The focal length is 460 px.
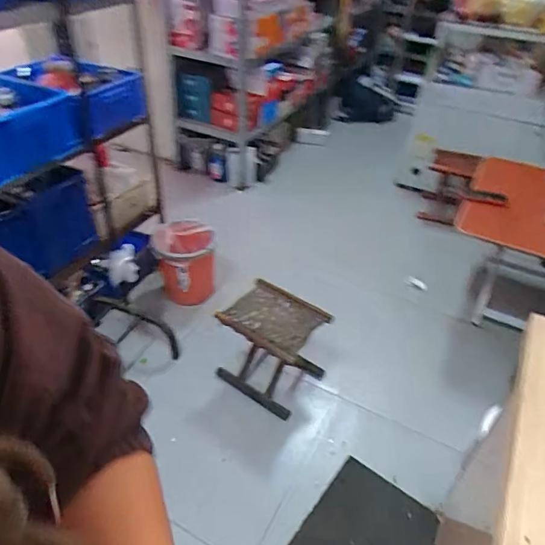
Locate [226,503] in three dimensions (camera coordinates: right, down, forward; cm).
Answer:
(-12.6, 63.8, 126.4)

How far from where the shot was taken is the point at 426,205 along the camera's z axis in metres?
2.390

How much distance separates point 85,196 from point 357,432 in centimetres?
114.1

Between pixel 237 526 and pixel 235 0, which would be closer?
pixel 237 526

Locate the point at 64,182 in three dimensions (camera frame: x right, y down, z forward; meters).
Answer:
(-0.655, -0.284, 1.440)

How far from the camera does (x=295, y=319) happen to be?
140.9 centimetres

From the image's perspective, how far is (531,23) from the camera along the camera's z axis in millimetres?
2297

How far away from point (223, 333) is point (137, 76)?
0.902m

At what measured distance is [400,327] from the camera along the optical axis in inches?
81.89

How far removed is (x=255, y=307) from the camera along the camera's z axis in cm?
142.0

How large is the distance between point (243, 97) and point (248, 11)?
38.6 cm

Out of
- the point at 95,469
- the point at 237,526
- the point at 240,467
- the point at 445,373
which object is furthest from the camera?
the point at 445,373

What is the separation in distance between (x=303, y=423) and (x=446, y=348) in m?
0.862

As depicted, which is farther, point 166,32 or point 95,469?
point 166,32

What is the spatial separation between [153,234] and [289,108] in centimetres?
140.8

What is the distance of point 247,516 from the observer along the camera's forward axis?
1.228 meters

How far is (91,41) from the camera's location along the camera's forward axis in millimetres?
2206

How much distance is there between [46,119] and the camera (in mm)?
1369

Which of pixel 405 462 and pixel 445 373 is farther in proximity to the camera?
pixel 445 373

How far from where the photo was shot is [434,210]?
2.356m

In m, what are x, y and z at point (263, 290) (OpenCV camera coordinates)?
(-0.028, 0.060, 1.483)

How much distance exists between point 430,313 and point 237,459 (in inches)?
43.20

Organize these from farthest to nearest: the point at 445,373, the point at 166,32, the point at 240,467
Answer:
1. the point at 166,32
2. the point at 445,373
3. the point at 240,467
